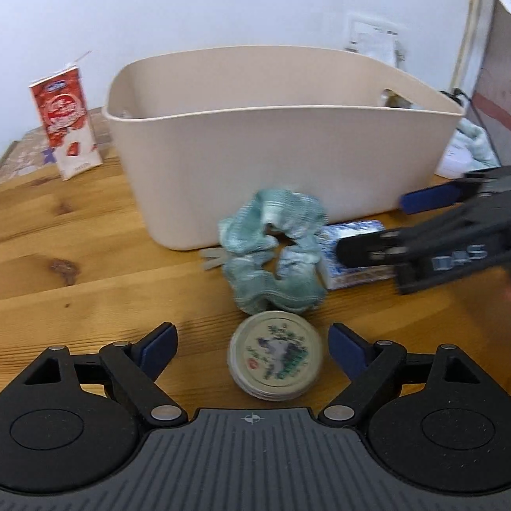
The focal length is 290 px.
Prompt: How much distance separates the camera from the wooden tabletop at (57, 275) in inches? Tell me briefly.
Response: The wooden tabletop at (57, 275) sits about 8.0 in away.

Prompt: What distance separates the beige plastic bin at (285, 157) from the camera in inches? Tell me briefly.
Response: It's 6.3 in away.

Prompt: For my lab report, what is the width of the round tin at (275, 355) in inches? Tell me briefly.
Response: Around 2.1 in, I'd say.

